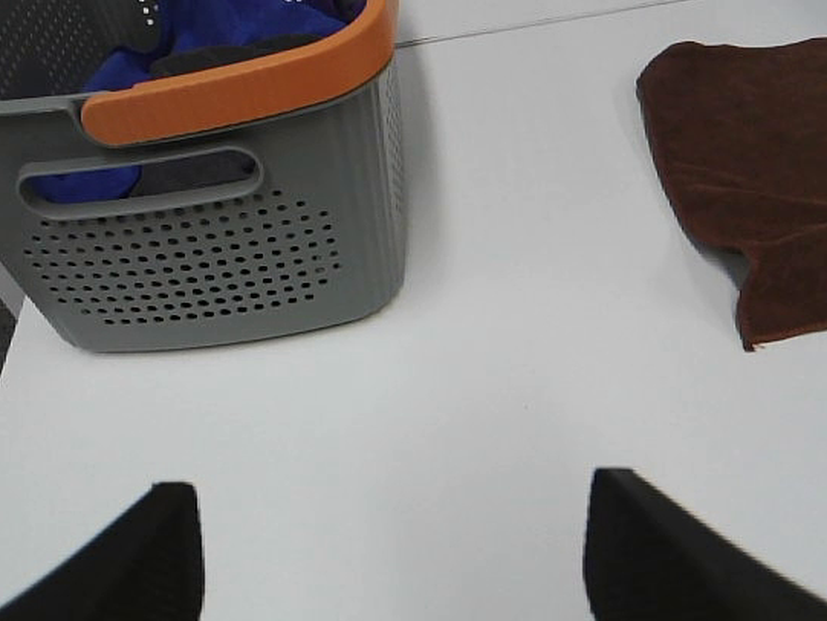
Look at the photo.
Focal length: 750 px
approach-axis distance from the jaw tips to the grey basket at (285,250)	303 millimeters
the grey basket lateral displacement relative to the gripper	51 millimeters left
